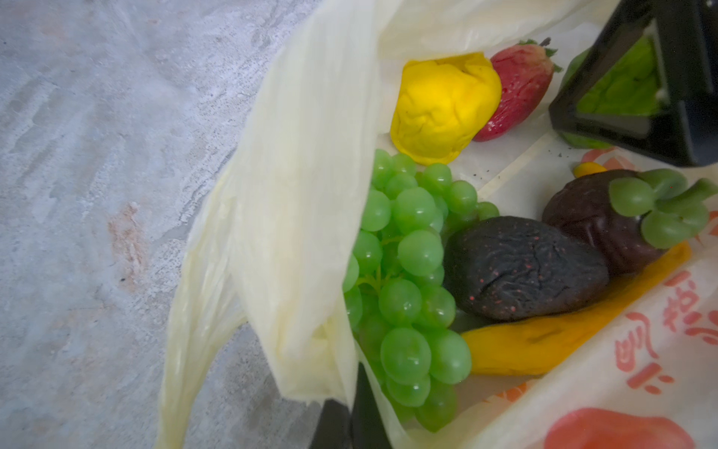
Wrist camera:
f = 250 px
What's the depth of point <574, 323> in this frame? 122 millimetres.
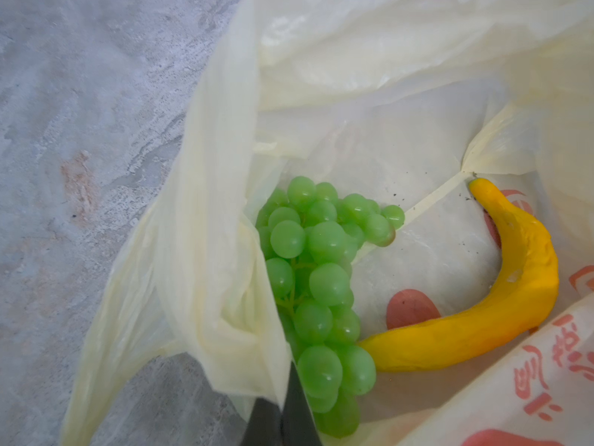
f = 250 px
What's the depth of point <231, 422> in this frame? 139 millimetres.
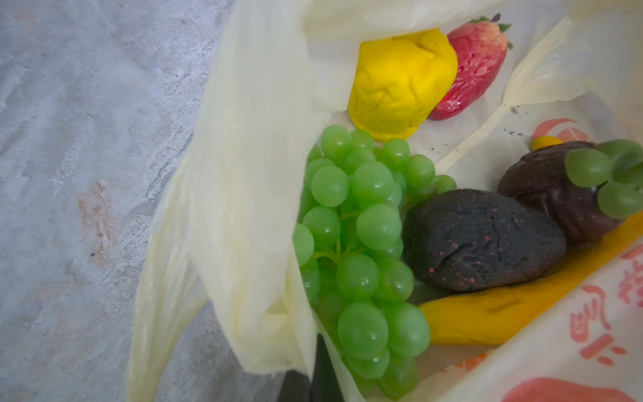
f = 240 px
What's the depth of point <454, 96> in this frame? 181 millimetres.
